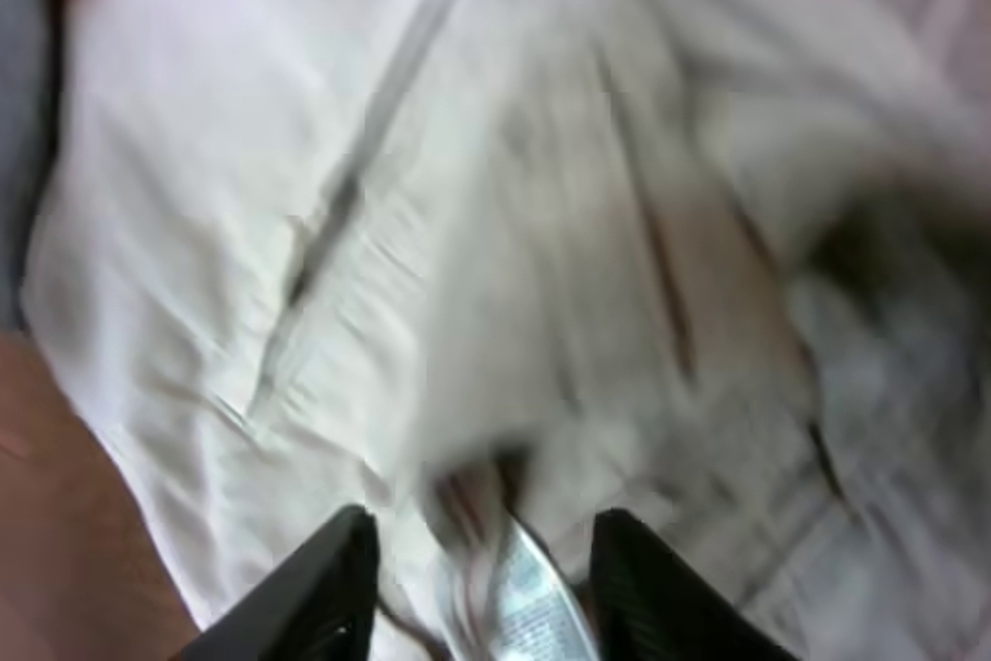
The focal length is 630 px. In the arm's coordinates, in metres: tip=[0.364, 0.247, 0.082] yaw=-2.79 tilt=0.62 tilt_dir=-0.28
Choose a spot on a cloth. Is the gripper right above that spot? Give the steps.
Cloth: pixel (452, 193)
Where the gripper would land: (641, 420)
Offset right in the picture ≈ -0.060 m
Offset up in the picture ≈ 0.063 m
Picture right, in the arm's axes = (cos(yaw), sin(yaw)) = (cos(-2.79), sin(-2.79)) = (-0.939, -0.344)
Picture up, in the arm's axes = (-sin(yaw), cos(yaw)) = (0.344, -0.939)
Move = offset right × picture right + offset up × picture up = -0.060 × (-0.939, -0.344) + 0.063 × (0.344, -0.939) = (0.078, -0.039) m
Target = tip + move = (0.364, 0.247) + (0.078, -0.039) = (0.442, 0.208) m
Distance to move = √(0.078² + (-0.039)²) = 0.087 m
Lined up (within 0.02 m)? 0.087 ≥ 0.02, so no
